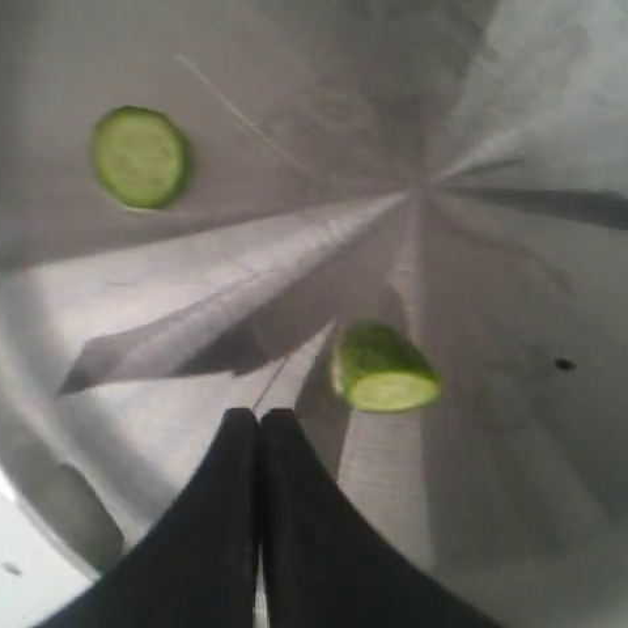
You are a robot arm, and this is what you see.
Could you tell me the width of the round green slice located at [140, 151]?
Options: 2.3 cm | 9.9 cm | 4.8 cm | 1.1 cm
-> 2.3 cm
